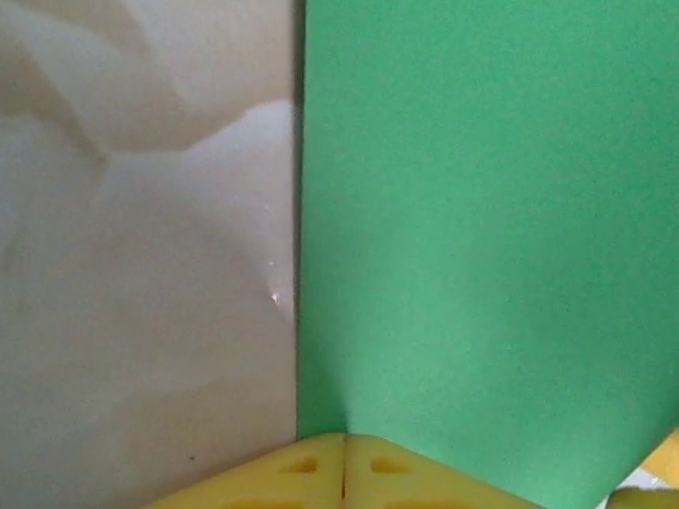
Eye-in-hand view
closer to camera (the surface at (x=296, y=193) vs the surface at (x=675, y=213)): the surface at (x=296, y=193)
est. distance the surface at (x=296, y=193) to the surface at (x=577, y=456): 96 mm
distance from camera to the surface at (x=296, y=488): 73 mm
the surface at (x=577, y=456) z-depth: 130 mm
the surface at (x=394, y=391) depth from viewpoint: 95 mm
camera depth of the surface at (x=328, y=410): 89 mm
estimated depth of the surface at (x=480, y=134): 82 mm
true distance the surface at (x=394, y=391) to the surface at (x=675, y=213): 60 mm
